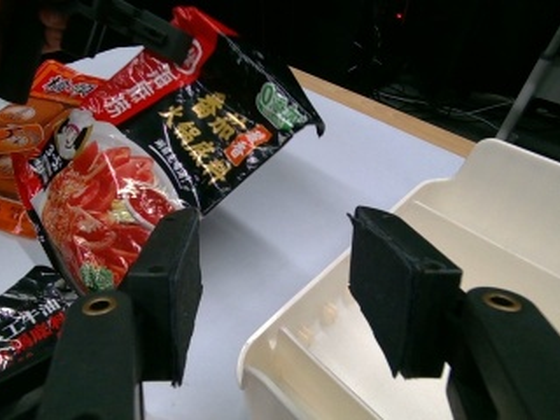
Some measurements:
In this image, the depth of the container seen at (539, 230) is roughly twenty-seven centimetres.
In this image, the depth of the surface at (462, 207) is roughly thirty centimetres.
In this image, the depth of the surface at (541, 289) is roughly twenty-three centimetres.
